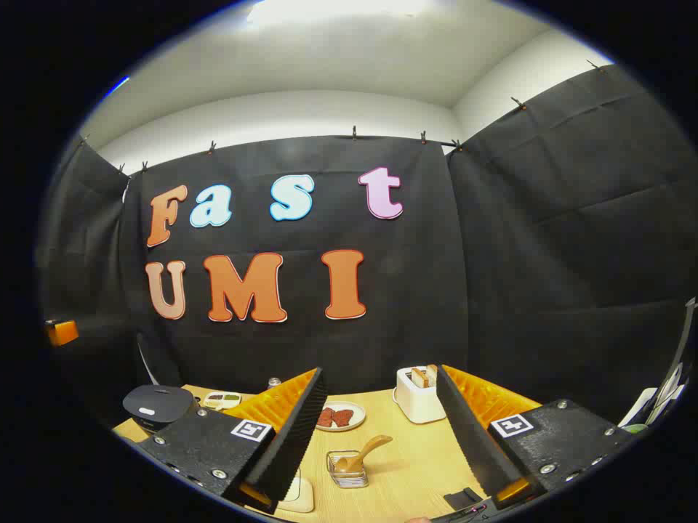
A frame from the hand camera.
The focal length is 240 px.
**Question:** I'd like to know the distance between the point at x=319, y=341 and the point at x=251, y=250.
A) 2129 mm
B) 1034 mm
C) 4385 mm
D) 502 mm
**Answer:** D)

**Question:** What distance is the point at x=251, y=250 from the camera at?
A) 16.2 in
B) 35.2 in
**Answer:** B)

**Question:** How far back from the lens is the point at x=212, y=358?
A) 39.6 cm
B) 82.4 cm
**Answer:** B)

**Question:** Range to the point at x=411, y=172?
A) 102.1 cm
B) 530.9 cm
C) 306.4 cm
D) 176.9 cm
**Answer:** A)

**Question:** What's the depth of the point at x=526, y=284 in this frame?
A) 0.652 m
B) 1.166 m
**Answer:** A)

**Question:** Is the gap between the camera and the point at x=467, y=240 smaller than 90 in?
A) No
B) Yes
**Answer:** B)

